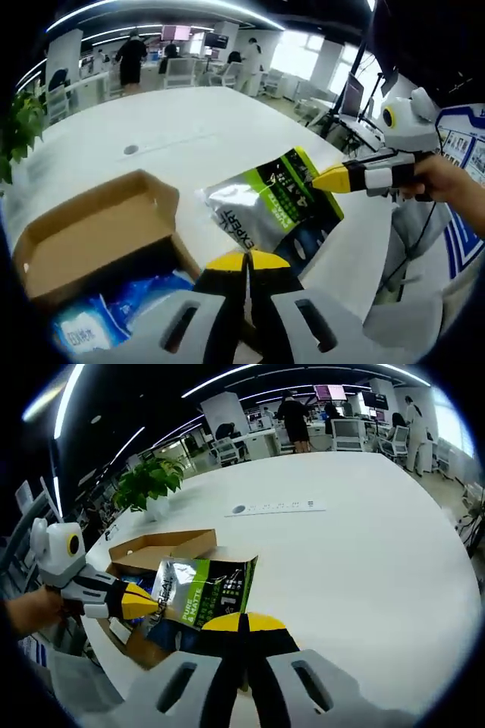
Prompt: Tell me the distance between the camera and the white table at column 197, row 125.
Response: 46 cm.

Prompt: Can you estimate how far the point at column 275, row 71 is from the white table at column 197, row 125?
Response: 454 cm.

Prompt: Any idea how far the point at column 247, row 189 is from the point at column 165, row 84?
Response: 253 cm.

Prompt: How far does the camera sit from the point at column 148, row 89?
Response: 199 cm.

Prompt: What is the direct line distance between the point at column 324, row 146 and the point at column 254, row 117?
Response: 31 cm.

Prompt: Tell me the distance from the viewpoint to the point at column 247, row 189.
Response: 16 cm.

Prompt: The point at column 226, row 166 and the point at column 275, row 71: which of them is farther from the lens?
Response: The point at column 275, row 71.

Prompt: Give the 3D distance separating the point at column 226, row 166 and the point at column 148, row 89.
Response: 277 cm.

